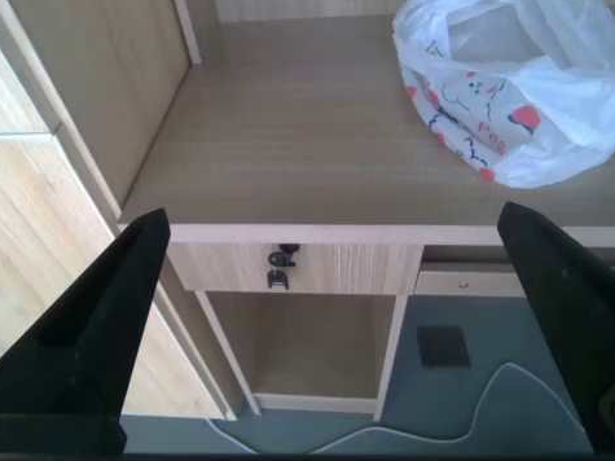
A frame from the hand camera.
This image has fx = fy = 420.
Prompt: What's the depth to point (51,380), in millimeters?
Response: 72 mm.

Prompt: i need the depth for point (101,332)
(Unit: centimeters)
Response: 8.4 cm.

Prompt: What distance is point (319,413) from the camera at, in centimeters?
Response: 97.7 cm.

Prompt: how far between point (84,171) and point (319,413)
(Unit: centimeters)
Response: 79.2 cm.

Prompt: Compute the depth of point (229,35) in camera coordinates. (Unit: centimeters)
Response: 68.4 cm.

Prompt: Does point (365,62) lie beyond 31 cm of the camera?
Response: Yes.

